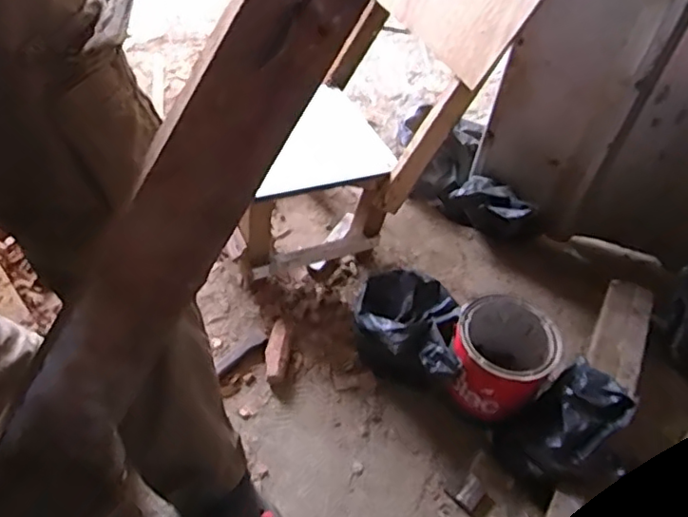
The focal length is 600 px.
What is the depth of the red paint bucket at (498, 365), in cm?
94.6
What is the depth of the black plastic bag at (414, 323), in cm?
96.5
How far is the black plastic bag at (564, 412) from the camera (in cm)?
88.9
